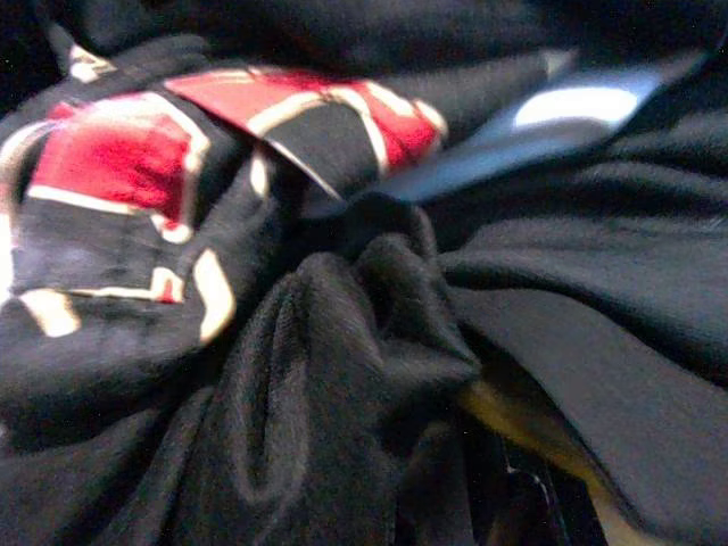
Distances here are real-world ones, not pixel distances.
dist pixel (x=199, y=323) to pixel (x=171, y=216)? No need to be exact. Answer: 2 centimetres
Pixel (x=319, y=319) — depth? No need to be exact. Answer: 7 centimetres from the camera.
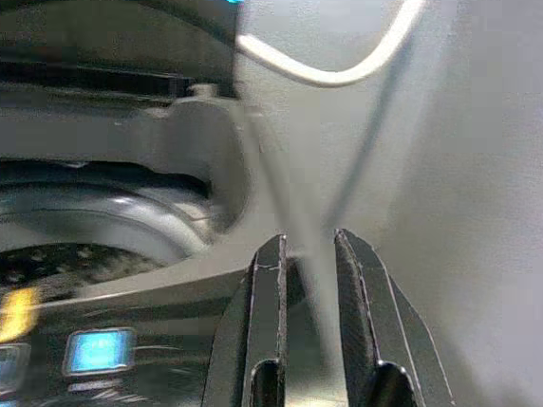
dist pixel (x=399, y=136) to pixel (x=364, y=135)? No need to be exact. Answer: 7 centimetres
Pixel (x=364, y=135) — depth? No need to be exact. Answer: 68 centimetres from the camera.
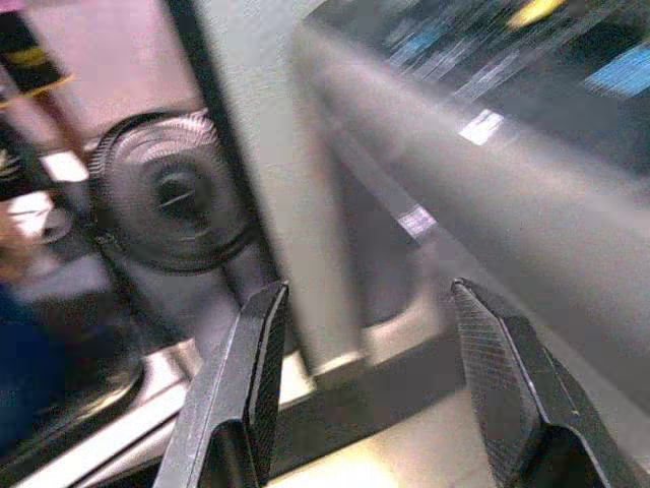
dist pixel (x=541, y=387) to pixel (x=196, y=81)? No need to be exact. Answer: 54 centimetres
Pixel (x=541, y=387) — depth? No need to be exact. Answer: 7 centimetres from the camera.
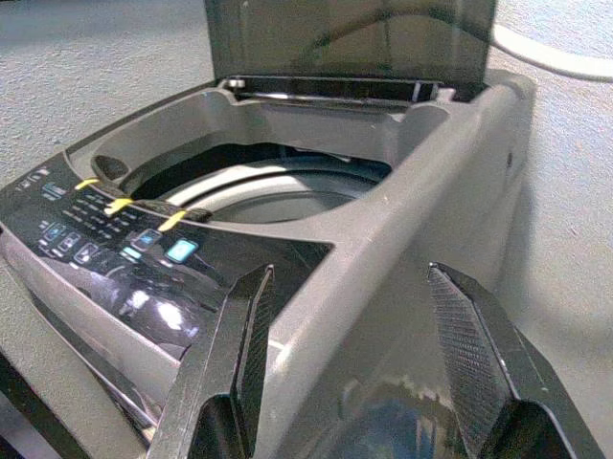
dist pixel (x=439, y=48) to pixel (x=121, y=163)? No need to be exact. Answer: 40 centimetres
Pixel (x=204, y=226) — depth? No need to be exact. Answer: 26 centimetres from the camera.
